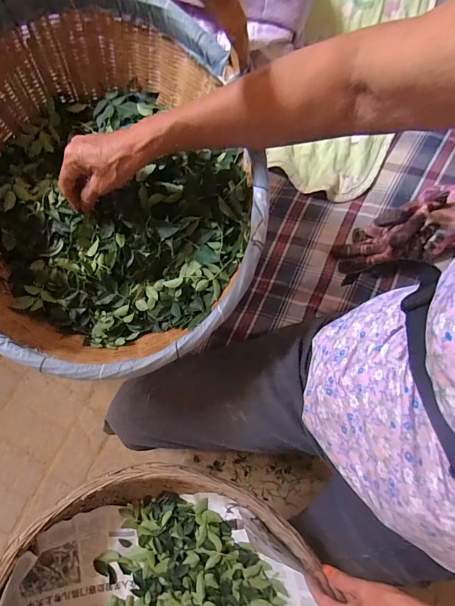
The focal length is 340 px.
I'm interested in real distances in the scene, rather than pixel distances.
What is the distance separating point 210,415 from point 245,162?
13.38 inches

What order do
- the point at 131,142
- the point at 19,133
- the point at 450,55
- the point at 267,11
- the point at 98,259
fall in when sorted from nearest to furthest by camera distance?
the point at 450,55
the point at 131,142
the point at 98,259
the point at 19,133
the point at 267,11

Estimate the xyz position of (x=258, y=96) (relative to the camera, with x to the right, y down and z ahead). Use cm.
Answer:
(2.0, -18.7, 35.7)

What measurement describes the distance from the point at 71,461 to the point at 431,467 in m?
1.02

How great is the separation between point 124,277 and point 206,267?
0.12 meters

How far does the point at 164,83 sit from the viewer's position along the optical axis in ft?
1.77

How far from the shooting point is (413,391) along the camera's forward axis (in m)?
0.33

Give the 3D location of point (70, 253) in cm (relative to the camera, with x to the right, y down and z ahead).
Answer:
(-24.4, -6.9, 48.8)

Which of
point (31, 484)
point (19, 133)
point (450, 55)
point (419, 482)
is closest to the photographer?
point (450, 55)

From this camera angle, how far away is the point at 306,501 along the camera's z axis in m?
1.03

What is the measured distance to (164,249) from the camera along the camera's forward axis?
1.569ft

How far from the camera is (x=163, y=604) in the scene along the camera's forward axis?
0.53m

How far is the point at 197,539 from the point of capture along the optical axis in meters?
0.56

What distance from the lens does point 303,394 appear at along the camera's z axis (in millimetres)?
431

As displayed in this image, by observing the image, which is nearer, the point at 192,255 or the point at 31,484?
the point at 192,255

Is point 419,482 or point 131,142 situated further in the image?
point 131,142

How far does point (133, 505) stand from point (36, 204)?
1.811 ft

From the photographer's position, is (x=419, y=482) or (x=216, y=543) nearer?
(x=419, y=482)

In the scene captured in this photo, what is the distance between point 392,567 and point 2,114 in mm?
873

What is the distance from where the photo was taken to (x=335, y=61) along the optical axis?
0.34 meters

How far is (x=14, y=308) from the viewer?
431mm

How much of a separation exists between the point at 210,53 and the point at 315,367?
392mm

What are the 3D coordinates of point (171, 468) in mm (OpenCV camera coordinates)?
(-101, 285, 528)
